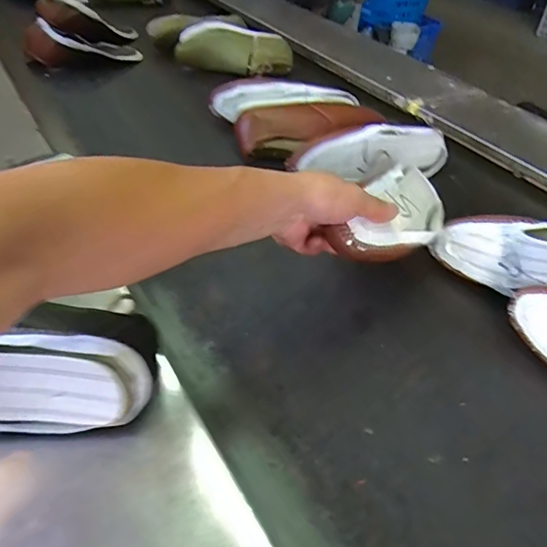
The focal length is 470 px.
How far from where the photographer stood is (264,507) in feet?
1.276

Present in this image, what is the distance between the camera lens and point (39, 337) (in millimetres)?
348

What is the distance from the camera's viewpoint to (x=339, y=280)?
0.589m

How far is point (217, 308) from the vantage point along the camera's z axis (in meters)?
0.538

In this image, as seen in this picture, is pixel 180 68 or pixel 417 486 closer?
pixel 417 486

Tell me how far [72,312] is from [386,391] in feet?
1.019

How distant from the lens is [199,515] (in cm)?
34.0

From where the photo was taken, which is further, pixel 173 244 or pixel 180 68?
pixel 180 68

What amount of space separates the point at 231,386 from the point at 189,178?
21.8 centimetres

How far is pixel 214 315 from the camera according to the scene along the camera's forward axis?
531 millimetres

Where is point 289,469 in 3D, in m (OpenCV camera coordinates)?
(0.014, 0.172, 0.416)

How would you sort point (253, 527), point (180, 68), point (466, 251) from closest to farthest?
point (253, 527), point (466, 251), point (180, 68)

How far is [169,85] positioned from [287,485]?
3.247ft

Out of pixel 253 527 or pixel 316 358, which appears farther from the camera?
pixel 316 358

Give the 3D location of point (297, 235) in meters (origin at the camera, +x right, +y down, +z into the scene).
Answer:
(0.023, -0.036, 0.449)

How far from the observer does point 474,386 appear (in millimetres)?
492

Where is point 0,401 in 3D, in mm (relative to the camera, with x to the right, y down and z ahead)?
(-203, 95, 353)

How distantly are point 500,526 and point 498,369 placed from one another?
0.543ft

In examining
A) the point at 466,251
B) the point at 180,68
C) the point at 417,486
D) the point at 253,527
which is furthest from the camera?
the point at 180,68

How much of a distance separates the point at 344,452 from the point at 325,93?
2.195ft

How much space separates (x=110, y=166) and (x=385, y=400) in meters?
0.338

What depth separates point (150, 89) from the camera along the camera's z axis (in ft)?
3.642

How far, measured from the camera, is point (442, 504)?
399mm
